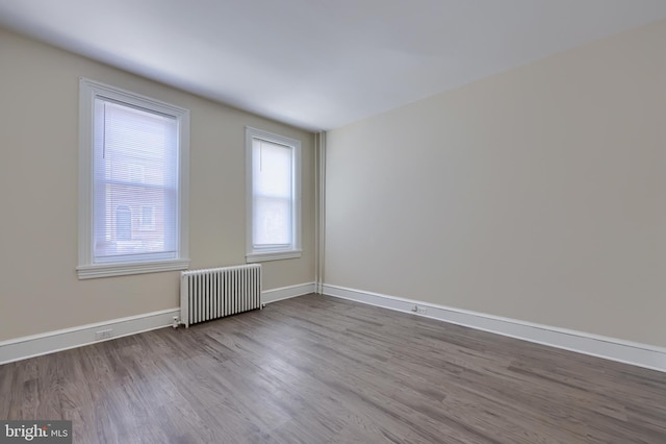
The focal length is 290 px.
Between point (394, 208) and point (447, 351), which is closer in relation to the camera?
point (447, 351)

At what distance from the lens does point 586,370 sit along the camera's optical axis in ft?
7.92

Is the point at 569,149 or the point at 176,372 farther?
the point at 569,149

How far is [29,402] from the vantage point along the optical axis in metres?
1.95

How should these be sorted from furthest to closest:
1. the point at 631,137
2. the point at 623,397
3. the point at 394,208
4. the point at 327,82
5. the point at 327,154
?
1. the point at 327,154
2. the point at 394,208
3. the point at 327,82
4. the point at 631,137
5. the point at 623,397

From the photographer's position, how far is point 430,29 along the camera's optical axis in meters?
2.53

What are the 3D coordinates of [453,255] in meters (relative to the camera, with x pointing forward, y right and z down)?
(3.64, 1.53, 0.43)

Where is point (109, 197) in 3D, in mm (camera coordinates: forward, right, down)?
(3078, -2405, -263)

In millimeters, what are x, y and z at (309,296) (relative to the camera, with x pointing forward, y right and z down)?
(5016, -411, 1306)

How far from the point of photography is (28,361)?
2.53 meters

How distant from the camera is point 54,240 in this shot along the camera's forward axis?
9.00 ft

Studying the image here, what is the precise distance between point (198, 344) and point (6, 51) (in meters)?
3.19

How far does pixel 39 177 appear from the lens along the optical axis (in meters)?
2.68

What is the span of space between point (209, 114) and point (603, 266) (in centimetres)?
476

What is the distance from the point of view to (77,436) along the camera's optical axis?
165 cm

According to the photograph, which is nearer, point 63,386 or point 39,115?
point 63,386

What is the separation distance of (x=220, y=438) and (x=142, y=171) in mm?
2924

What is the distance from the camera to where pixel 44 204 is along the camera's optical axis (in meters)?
2.70

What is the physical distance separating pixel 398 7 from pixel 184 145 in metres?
2.86

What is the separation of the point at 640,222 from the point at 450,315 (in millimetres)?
2034

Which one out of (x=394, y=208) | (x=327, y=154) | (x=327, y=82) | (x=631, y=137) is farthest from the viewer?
(x=327, y=154)

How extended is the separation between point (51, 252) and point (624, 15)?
5491 millimetres

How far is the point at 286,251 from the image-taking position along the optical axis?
487 centimetres
